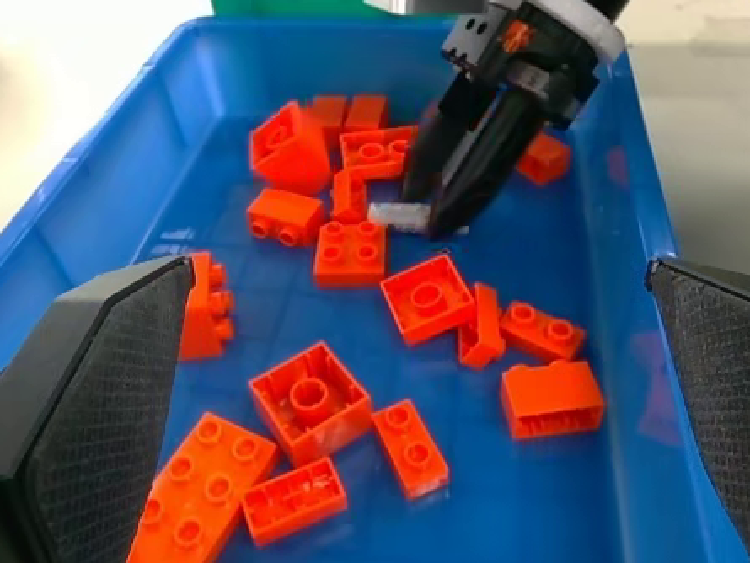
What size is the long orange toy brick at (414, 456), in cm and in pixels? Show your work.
Actual size: about 3.0 cm
Endpoints: (389, 406), (431, 491)
Apparent size = sqrt((431 - 389)^2 + (491 - 406)^2) = 95 px
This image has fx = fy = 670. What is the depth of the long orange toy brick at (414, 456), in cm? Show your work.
Depth = focal length * actual size / apparent size = 670 * 3.0 / 95 = 21.2 cm
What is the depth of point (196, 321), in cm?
24.3
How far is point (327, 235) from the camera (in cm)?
28.5
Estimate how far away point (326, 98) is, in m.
0.36
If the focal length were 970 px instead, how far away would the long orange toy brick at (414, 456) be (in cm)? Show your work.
Depth = focal length * actual size / apparent size = 970 * 3.0 / 95 = 30.6 cm
